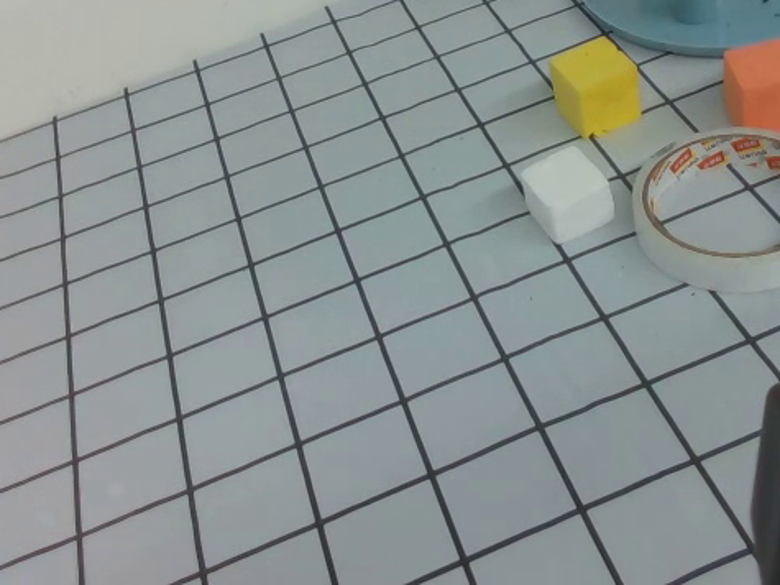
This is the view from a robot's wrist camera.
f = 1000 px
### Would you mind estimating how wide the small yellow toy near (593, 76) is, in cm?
4.7

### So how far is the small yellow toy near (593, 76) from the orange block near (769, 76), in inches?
3.4

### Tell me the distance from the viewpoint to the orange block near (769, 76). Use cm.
49.2

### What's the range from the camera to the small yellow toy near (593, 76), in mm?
524

